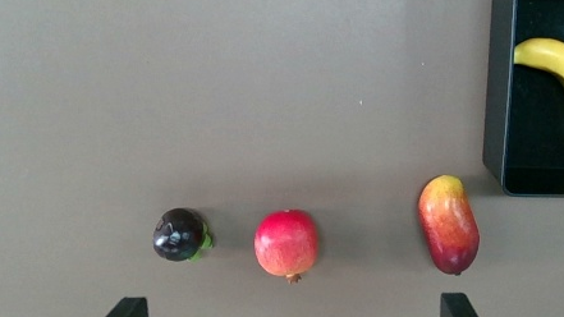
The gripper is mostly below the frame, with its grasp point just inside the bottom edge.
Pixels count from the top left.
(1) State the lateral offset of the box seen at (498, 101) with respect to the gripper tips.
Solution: 19.8 cm right
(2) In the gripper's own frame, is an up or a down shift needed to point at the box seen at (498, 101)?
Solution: up
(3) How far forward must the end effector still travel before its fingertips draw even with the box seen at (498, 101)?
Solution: 39.2 cm
